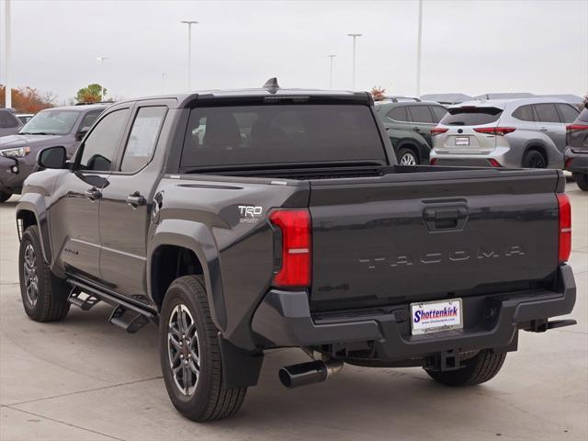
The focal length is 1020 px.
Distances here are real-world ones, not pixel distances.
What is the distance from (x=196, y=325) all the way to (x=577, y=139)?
1440 cm

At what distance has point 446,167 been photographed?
678 centimetres

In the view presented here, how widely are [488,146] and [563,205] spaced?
45.9ft

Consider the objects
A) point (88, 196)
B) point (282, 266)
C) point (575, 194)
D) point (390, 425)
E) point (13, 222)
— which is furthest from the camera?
point (575, 194)

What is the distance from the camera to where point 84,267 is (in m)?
7.48

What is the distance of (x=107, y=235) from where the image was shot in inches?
277

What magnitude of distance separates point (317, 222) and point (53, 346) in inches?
139

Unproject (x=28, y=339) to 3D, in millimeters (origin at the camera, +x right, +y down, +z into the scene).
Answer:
(-2054, 922, 7918)

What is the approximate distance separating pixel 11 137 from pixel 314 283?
49.4 feet

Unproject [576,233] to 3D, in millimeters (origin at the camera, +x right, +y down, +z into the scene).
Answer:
(3965, 187, 14344)

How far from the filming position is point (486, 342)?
210 inches

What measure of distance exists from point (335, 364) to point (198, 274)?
117 cm

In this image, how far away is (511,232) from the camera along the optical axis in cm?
544

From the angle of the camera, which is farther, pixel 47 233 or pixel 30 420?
pixel 47 233

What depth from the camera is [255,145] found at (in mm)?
6617

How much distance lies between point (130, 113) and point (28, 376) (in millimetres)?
1937

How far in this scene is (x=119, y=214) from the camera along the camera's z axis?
682 cm

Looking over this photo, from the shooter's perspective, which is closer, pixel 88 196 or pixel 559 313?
pixel 559 313

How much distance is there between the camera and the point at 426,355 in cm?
528

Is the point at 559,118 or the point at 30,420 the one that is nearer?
the point at 30,420

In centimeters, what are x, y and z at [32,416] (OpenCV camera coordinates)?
(-151, 113, 589)

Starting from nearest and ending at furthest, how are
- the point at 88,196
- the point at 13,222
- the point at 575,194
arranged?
1. the point at 88,196
2. the point at 13,222
3. the point at 575,194

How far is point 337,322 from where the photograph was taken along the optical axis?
16.2ft
